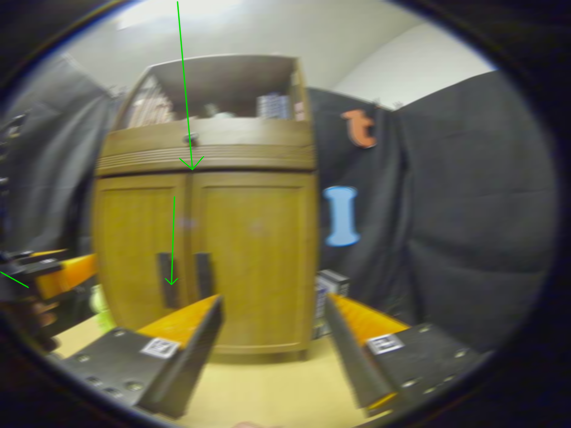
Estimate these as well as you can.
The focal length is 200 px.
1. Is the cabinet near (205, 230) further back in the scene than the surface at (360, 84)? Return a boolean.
False
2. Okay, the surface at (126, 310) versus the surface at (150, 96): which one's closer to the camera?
The surface at (126, 310).
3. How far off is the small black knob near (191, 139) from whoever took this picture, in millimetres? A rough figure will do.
Approximately 379 mm.
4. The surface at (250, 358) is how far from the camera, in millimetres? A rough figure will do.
Approximately 444 mm.
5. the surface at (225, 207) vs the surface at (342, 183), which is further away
The surface at (342, 183).
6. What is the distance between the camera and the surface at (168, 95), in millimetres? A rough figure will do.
Approximately 653 mm.
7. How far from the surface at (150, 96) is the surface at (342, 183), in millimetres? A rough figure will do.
Approximately 1027 mm.
